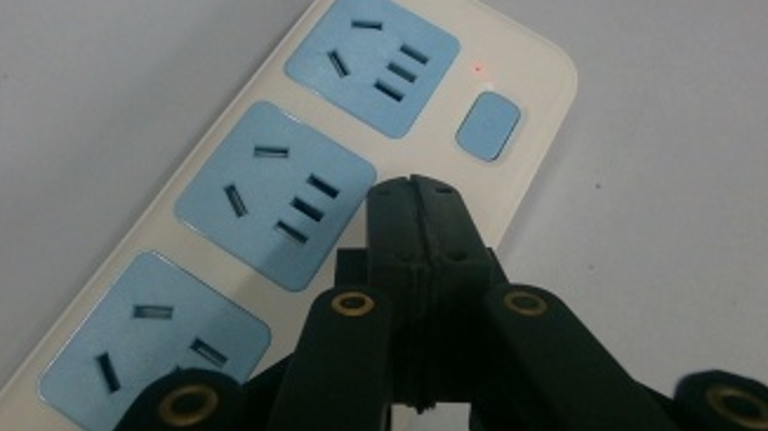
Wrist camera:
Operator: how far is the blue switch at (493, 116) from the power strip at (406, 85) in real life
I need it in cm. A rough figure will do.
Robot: 2 cm
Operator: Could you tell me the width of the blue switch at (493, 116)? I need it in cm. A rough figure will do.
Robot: 1 cm
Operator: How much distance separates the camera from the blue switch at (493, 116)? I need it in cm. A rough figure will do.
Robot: 13 cm
